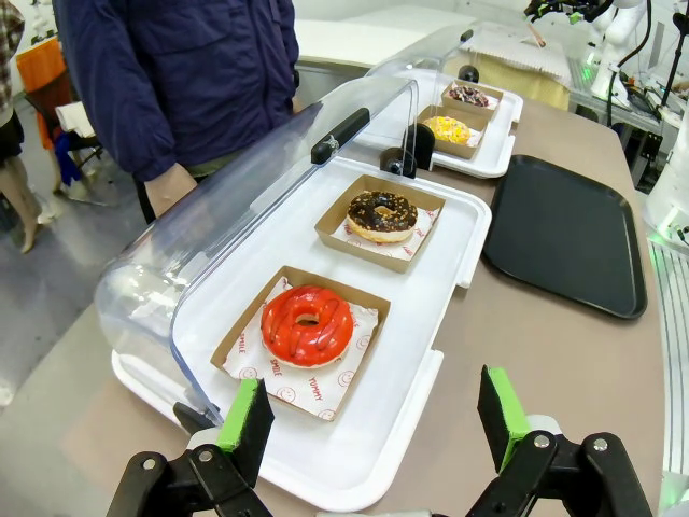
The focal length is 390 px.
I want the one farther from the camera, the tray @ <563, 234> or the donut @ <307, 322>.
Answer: the tray
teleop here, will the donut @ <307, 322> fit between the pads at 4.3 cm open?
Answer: no
